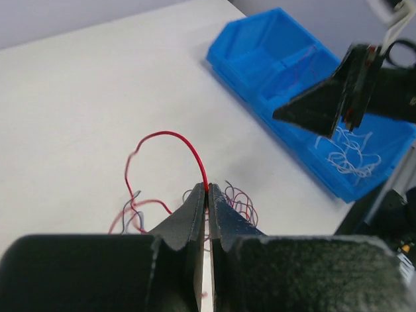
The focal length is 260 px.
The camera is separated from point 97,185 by 43.0 cm.
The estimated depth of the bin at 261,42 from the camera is 73.3 cm.
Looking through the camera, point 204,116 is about 56.4 cm away.
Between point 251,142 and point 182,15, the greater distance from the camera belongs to point 182,15.
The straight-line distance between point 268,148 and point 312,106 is 27.3 cm.
